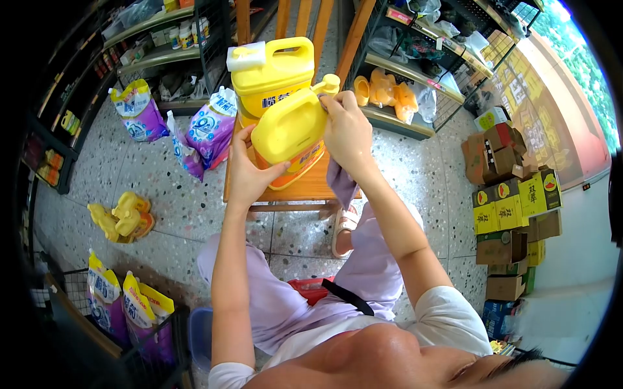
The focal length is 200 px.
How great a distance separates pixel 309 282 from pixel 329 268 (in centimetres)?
11.7

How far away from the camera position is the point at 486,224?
106.2 centimetres

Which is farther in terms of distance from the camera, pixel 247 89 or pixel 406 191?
pixel 406 191

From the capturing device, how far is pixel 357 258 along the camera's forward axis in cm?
57.7

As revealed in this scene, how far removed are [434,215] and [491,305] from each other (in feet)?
3.52

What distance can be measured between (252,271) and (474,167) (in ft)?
5.24

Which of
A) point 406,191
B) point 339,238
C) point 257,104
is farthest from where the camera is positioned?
point 406,191

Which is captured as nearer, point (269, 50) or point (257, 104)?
point (269, 50)

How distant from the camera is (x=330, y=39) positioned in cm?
129.5

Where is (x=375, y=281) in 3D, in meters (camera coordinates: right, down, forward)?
(0.149, 0.229, 0.493)

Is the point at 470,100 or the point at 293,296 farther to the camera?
the point at 470,100

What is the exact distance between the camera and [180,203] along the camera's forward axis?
79.7cm

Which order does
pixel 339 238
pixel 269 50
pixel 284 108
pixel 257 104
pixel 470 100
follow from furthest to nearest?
pixel 470 100 → pixel 339 238 → pixel 257 104 → pixel 269 50 → pixel 284 108

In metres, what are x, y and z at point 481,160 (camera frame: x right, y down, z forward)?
(1.194, -0.276, 1.104)

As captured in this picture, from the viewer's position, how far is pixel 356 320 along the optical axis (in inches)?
11.06

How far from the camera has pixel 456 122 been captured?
146.8 centimetres

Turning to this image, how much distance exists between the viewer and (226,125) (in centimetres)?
73.6

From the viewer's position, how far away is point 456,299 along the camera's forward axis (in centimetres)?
19.8

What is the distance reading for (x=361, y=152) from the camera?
11.33 inches

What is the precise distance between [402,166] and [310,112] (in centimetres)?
95.4

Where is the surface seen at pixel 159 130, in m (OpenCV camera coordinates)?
(-0.912, -0.378, 0.802)

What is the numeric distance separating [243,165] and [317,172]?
0.802 feet

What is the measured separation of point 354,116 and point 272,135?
122 mm
